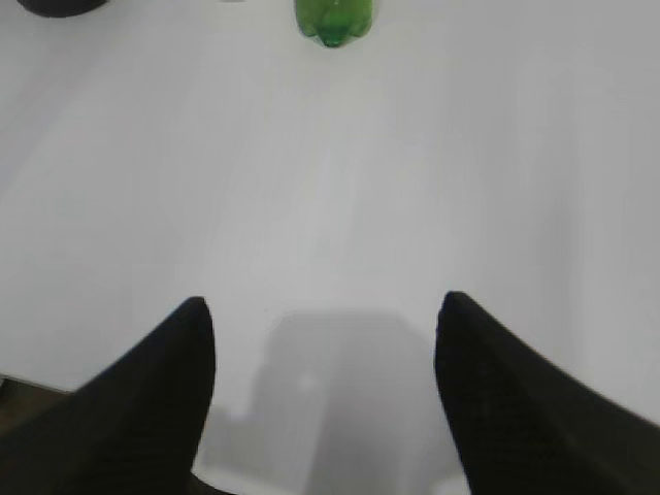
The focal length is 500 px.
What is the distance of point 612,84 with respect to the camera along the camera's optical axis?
36.6 centimetres

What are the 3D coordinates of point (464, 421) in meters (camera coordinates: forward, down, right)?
(0.103, 0.039, 0.027)

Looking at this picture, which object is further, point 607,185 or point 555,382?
point 607,185

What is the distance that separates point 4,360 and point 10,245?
0.074 m

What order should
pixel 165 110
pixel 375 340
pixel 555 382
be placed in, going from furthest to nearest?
pixel 165 110, pixel 375 340, pixel 555 382

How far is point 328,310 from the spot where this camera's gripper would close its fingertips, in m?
0.170

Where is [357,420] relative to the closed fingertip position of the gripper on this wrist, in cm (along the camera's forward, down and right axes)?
(14.0, 7.3, 1.4)

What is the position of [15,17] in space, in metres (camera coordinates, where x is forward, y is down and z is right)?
(0.425, -0.177, -0.264)

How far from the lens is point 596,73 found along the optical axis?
371mm

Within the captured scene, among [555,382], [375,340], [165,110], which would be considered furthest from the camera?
[165,110]

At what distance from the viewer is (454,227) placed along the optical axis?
0.314 m

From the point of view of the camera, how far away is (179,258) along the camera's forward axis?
310mm

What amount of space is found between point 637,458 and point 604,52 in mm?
397

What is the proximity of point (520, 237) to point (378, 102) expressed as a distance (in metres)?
0.138

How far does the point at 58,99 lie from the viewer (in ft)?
1.238

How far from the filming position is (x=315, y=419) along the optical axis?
0.262 m

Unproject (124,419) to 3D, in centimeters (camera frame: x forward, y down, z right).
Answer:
(7.2, 2.7, -2.9)

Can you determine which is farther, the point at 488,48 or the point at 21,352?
the point at 488,48

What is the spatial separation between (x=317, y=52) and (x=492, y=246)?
203 mm

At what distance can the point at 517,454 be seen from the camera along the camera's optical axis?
78mm

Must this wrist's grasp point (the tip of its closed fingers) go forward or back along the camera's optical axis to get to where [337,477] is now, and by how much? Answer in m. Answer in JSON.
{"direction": "forward", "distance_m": 0.127}

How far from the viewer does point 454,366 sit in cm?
10.7

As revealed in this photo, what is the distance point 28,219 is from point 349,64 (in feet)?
0.808

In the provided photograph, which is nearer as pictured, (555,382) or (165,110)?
(555,382)

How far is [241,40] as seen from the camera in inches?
15.82

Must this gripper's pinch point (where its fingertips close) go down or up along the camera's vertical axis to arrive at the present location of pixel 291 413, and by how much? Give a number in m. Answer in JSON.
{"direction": "down", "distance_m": 0.070}

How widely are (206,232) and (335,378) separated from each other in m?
0.121
